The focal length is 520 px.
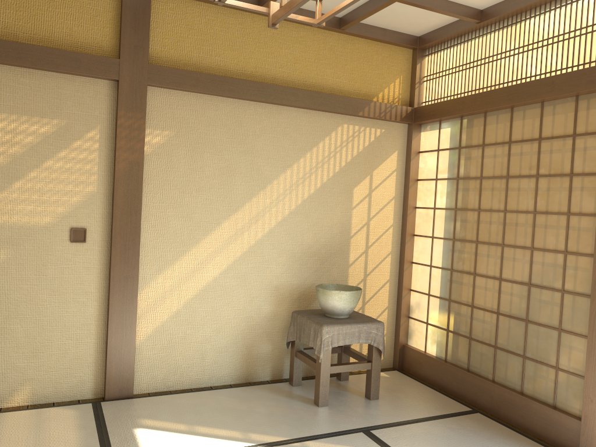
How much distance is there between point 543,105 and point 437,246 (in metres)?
1.43

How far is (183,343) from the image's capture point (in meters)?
3.89

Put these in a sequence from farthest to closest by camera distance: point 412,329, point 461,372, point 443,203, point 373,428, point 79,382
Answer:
point 412,329 → point 443,203 → point 461,372 → point 79,382 → point 373,428

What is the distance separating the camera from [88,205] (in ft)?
11.7

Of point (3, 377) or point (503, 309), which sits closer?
point (3, 377)

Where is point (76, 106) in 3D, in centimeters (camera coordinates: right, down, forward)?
(-150, -79, 349)

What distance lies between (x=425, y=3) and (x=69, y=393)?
371 cm

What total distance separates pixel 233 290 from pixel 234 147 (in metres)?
1.11

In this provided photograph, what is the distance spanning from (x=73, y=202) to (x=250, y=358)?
179cm

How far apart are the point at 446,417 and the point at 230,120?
2685mm

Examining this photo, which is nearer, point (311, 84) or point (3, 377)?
point (3, 377)

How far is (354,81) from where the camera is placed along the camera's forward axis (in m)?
4.41

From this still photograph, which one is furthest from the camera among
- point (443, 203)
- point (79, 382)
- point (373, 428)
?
point (443, 203)

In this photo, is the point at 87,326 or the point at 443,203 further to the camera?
the point at 443,203

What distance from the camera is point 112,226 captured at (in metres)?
3.59

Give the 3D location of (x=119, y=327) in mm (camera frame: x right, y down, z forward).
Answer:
(-1250, 728, 3616)

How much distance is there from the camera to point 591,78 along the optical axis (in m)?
3.10

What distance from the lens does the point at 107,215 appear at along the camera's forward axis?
3.62 metres

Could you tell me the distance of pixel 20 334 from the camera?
3.42 meters

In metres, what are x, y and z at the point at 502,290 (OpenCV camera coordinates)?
(1.49, 0.49, 3.76)

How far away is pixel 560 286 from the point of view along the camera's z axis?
131 inches

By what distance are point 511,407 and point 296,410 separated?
58.8 inches

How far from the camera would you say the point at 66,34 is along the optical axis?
3.44 metres
